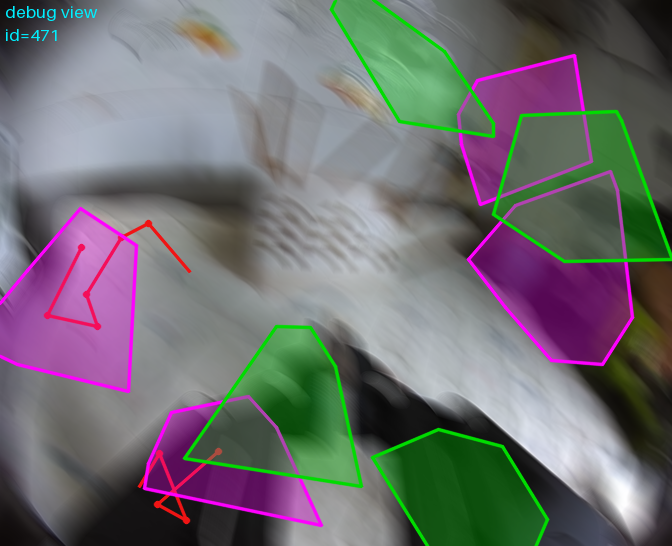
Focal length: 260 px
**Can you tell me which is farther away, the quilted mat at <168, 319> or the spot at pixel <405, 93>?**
the spot at pixel <405, 93>

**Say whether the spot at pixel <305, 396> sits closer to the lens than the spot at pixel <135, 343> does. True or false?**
true

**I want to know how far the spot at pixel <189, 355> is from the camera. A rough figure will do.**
205 mm

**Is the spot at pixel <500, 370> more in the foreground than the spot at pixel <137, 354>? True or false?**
false

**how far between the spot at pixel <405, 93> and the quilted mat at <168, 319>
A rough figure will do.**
476 mm

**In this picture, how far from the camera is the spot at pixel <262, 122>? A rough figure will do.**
315 mm

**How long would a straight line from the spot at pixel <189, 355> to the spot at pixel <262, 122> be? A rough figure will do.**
313 mm

